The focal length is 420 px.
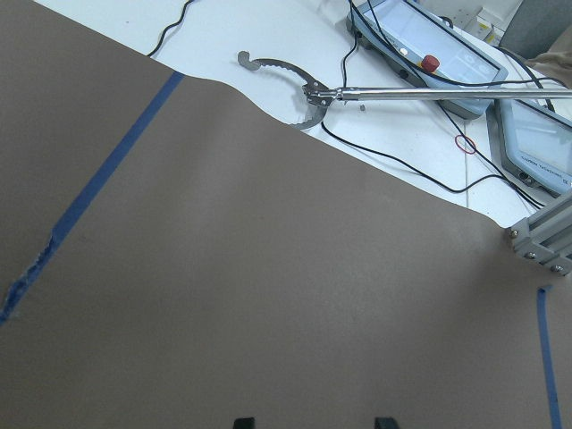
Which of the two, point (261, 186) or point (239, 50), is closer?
point (261, 186)

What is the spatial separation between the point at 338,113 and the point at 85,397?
50.1cm

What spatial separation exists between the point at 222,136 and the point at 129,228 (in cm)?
12.2

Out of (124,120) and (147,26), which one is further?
(147,26)

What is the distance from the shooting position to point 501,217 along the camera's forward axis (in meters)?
0.620

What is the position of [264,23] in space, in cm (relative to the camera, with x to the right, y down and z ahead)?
(-3.5, -31.4, 67.6)

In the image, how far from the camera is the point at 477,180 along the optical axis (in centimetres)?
64.9

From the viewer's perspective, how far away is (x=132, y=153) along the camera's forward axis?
12.75 inches

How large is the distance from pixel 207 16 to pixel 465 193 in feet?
1.545

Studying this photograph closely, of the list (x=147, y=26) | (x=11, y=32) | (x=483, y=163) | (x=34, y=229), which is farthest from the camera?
(x=483, y=163)

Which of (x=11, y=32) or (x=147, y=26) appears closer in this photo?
(x=11, y=32)

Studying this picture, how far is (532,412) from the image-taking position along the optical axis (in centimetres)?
32.4

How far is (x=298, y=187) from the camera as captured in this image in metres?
0.366

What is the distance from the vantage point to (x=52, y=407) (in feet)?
0.719

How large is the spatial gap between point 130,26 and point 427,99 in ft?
1.484

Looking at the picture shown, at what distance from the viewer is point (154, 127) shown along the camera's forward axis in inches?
13.59

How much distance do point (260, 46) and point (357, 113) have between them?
182 mm

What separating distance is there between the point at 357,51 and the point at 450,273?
49.5cm

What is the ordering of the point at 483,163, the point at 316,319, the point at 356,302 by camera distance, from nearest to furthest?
the point at 316,319
the point at 356,302
the point at 483,163

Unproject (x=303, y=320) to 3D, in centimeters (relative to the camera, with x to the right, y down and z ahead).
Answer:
(1.2, 7.4, 29.8)

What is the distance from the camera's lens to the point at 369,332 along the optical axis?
311 millimetres

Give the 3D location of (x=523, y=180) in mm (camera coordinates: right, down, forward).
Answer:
(389, -61, 681)

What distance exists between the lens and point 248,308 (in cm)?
28.8
